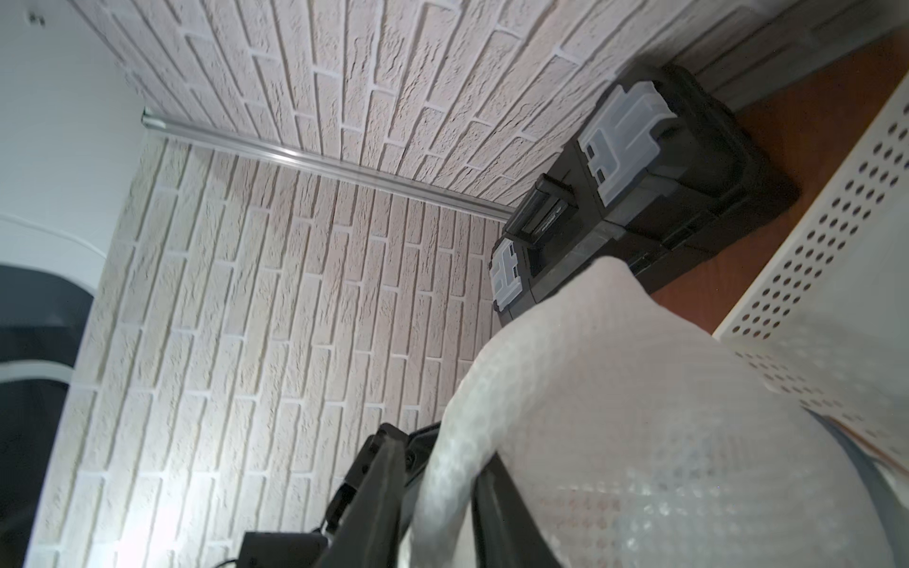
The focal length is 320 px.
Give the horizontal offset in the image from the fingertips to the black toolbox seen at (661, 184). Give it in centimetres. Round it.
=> Right by 24 centimetres
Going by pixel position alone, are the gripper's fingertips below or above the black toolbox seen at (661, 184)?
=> Below
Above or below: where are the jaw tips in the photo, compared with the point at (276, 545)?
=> Above
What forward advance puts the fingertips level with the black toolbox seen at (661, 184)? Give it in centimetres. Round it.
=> 29 centimetres
